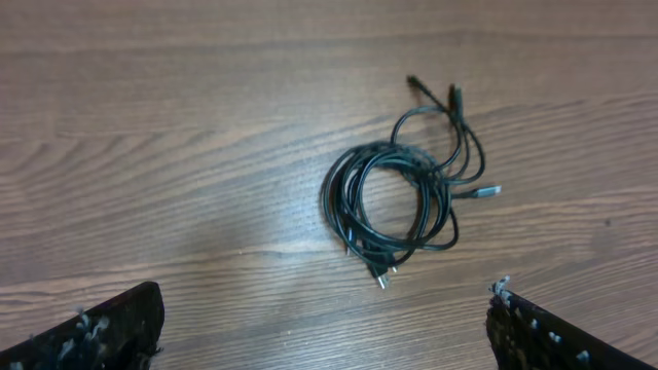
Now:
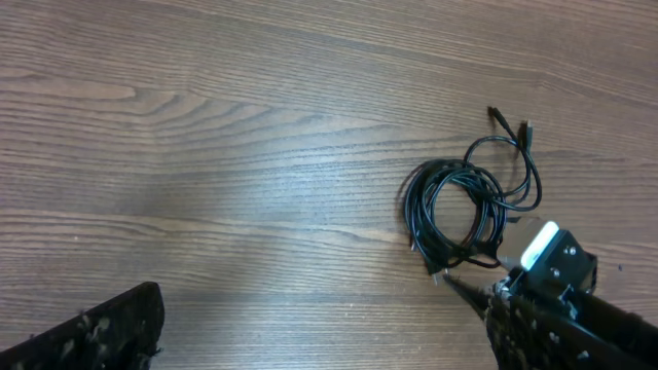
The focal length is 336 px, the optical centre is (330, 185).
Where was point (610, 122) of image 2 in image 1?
[555, 64]
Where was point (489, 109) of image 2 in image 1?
[409, 80]
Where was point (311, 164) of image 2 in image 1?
[211, 185]
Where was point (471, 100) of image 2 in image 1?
[386, 75]
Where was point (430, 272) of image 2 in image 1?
[375, 276]
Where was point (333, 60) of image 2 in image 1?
[216, 68]
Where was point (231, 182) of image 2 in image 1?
[123, 224]
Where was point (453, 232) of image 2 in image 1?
[396, 224]
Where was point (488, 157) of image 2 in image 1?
[420, 133]
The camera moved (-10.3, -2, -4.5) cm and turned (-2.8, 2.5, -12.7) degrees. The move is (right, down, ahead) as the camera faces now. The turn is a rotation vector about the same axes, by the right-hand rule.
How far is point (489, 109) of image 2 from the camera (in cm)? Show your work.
Match in image 1: (409, 80)
Lens distortion: small
With the camera's turn undone = (409, 80) rotated by (2.8, -2.5, 12.7) degrees = (418, 82)
Parallax in x = 418 - 489 = -71 px
Pixels from centre = 418 - 330 = 88 px
Depth = (focal length · move right - pixels from centre · move ahead) / parallax = (336 · (-10.3) - 88 · (-4.5)) / (-71) = (-3460.8 - (-396)) / (-71) = -3064.8 / (-71) = 43.2 cm
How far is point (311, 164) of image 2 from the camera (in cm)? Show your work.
Match in image 1: (211, 185)
Lens distortion: small
With the camera's turn undone = (211, 185) rotated by (2.8, -2.5, 12.7) degrees = (199, 140)
Parallax in x = 199 - 311 = -112 px
Pixels from centre = 199 - 330 = -131 px
Depth = (focal length · move right - pixels from centre · move ahead) / parallax = (336 · (-10.3) - (-131) · (-4.5)) / (-112) = (-3460.8 - 589.5) / (-112) = -4050.3 / (-112) = 36.2 cm
